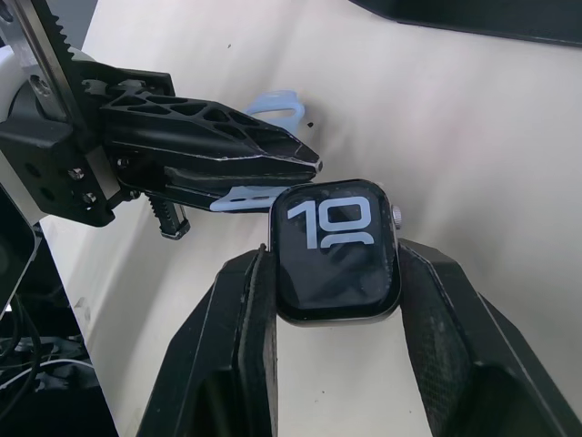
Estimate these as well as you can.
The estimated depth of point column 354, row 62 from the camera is 16.9 centimetres.
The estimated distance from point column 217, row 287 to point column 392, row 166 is 9.4 centimetres.
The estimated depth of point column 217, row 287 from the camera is 7.5 centimetres.
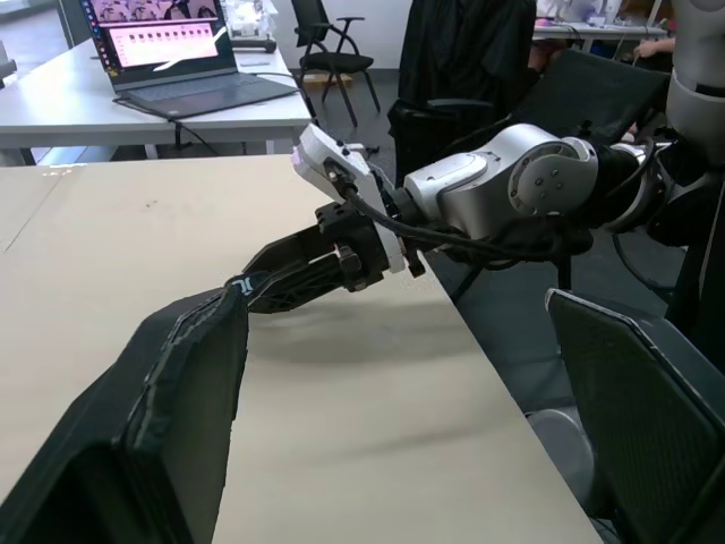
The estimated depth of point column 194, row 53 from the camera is 105.6 centimetres.
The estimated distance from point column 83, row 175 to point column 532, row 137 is 54.5 centimetres.
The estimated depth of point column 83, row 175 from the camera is 56.9 centimetres.
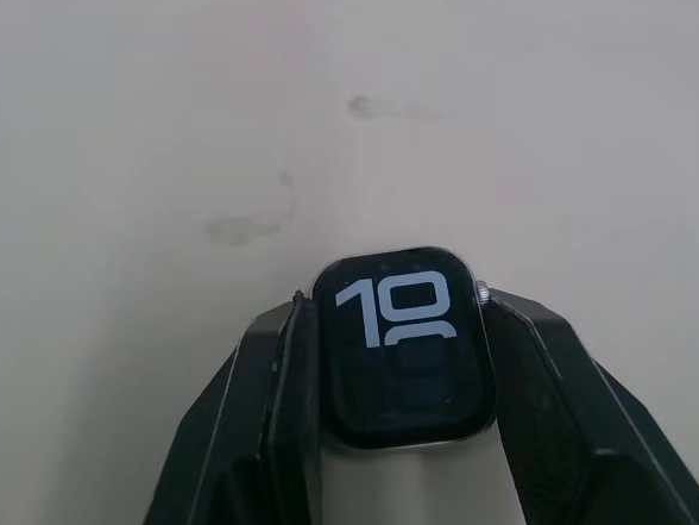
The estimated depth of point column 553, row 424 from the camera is 6.4 centimetres.
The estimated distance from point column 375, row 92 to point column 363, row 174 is 2.6 centimetres.
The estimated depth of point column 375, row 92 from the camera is 13.0 centimetres.
